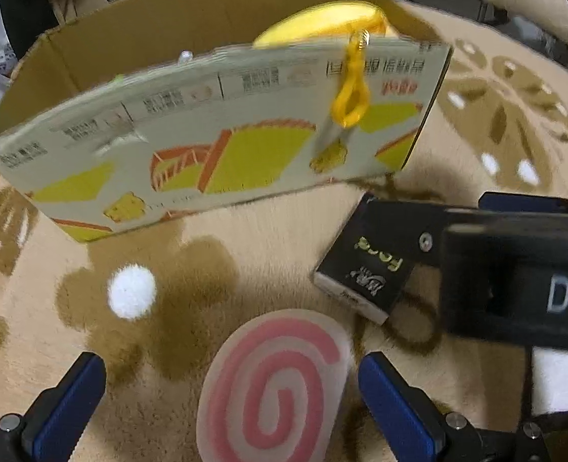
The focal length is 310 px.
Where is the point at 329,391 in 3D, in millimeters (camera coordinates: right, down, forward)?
(18, 57, 102)

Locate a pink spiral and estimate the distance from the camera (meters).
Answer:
(269,404), 0.100 meters

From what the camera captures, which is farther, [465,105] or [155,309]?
[465,105]

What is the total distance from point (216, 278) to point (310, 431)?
4.13 inches

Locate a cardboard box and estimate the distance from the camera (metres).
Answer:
(185, 138), 0.139 metres

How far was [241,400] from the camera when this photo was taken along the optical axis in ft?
0.33

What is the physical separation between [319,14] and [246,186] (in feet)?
0.38

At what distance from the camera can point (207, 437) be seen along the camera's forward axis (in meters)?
0.09

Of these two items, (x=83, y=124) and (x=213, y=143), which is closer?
(x=83, y=124)

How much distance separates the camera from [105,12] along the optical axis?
0.542ft

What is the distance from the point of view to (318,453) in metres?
0.09

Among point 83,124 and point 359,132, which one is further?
point 359,132

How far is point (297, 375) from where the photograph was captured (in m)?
0.11

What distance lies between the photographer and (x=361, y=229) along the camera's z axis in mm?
170

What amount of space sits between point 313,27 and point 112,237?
180mm

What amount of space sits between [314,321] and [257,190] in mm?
103

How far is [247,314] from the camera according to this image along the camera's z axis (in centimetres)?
16.5

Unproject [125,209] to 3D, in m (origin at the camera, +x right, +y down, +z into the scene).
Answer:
(-0.094, -0.015, 0.171)

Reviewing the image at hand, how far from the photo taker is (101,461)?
4.46 inches
